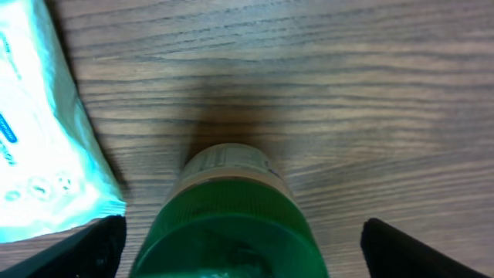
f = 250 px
Can you tell me the distance from the gripper's fingers to the wipes pack? No need to be exact. Spell it out.
eleven centimetres
